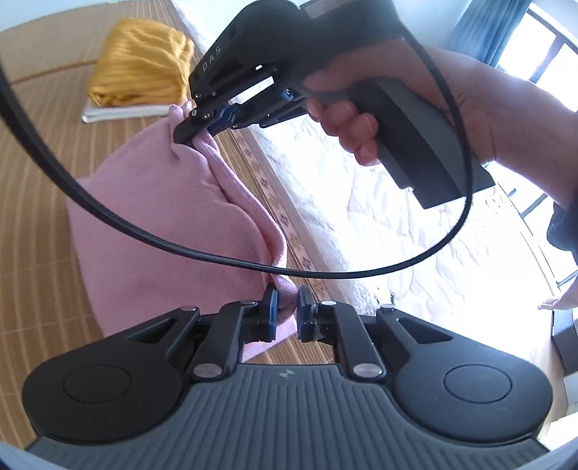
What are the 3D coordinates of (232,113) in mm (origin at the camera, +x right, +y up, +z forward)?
(-57, 117, 237)

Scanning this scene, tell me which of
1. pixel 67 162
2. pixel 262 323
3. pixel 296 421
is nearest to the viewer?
pixel 296 421

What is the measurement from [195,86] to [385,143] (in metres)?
0.162

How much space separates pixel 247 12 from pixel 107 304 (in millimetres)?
275

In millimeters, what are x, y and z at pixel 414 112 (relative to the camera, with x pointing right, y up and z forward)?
(77, 77, 143)

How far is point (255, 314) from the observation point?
104 mm

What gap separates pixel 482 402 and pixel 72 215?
0.359 m

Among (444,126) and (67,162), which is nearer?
(444,126)

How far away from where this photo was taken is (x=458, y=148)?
0.461 ft

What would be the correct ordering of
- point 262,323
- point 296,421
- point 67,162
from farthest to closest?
point 67,162 > point 262,323 > point 296,421

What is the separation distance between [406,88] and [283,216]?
244 mm

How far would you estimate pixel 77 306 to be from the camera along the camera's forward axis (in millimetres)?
203

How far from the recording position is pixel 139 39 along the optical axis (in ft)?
1.168

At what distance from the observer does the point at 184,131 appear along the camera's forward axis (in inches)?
9.39

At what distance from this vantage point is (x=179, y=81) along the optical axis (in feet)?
1.196

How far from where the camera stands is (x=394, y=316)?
91 mm

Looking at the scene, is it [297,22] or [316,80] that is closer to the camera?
[297,22]

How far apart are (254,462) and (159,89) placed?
48.3 cm

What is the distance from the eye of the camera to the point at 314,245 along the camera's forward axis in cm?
35.2

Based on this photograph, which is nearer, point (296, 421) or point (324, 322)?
point (296, 421)

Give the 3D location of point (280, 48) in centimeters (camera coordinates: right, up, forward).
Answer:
(-0.7, 12.5, 15.0)

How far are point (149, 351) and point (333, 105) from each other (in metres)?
0.177

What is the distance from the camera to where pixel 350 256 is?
0.358m
